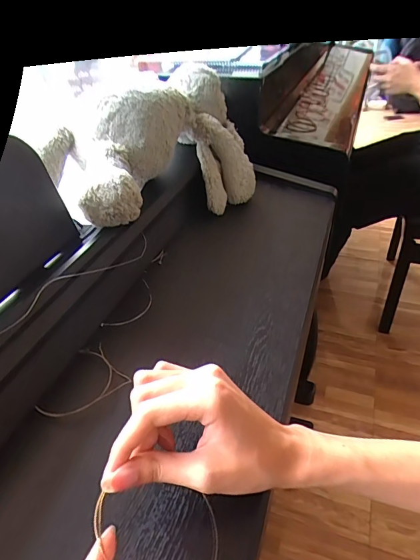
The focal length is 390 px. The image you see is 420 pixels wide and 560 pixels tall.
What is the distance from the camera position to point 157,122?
0.497 meters

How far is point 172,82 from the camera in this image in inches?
25.20

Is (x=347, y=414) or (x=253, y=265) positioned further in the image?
(x=347, y=414)

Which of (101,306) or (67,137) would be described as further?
(67,137)

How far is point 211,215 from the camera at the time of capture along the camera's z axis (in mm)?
584

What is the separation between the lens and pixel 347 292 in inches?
62.29

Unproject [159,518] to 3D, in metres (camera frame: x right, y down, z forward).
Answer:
(-0.035, 0.166, 0.273)

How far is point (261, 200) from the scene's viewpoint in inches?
25.08

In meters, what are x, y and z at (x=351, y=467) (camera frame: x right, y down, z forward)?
(0.100, 0.133, 0.279)

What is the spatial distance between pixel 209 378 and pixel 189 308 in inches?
7.04

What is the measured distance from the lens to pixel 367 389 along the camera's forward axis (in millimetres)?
1229

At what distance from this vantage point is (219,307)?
446 millimetres

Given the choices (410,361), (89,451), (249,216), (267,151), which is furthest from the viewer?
(410,361)

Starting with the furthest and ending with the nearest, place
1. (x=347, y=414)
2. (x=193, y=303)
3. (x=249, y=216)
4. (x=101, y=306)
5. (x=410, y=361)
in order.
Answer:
(x=410, y=361) > (x=347, y=414) > (x=249, y=216) > (x=193, y=303) > (x=101, y=306)

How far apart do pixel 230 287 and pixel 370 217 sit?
1001mm

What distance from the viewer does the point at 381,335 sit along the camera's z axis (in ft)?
4.568

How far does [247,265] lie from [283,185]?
236 mm

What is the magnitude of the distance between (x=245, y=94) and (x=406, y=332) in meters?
1.040

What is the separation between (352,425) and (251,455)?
1020 mm

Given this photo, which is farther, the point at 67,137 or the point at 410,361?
the point at 410,361

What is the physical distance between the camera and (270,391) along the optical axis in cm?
36.4

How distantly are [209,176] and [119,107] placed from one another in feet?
0.513

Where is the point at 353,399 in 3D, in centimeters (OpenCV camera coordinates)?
(43.8, 36.5, 120.5)
